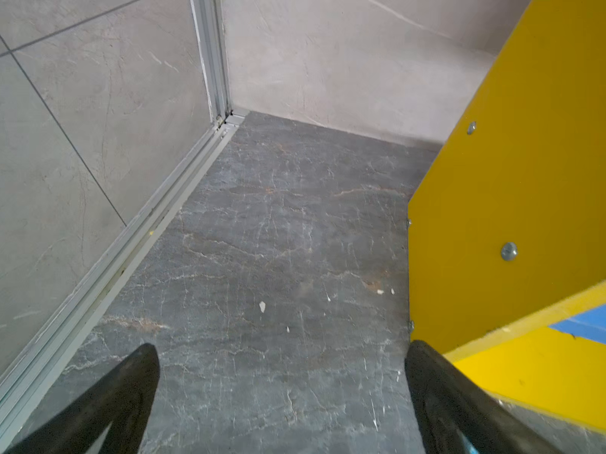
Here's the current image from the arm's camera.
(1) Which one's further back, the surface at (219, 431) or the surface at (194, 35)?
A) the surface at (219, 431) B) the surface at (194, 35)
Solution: B
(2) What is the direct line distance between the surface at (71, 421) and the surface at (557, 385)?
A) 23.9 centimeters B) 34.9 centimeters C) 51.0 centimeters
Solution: B
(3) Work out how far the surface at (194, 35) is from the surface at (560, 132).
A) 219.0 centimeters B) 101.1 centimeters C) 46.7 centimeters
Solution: C
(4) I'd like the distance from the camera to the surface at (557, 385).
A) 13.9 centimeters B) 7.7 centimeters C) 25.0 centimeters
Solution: C
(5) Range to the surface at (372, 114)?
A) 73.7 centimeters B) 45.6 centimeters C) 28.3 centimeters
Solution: B
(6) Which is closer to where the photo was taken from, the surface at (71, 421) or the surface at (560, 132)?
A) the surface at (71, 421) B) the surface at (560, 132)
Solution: A
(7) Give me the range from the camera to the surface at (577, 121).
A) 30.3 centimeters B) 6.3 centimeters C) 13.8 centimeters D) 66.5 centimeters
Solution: C
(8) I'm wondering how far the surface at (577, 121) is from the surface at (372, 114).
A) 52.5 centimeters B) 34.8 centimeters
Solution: B
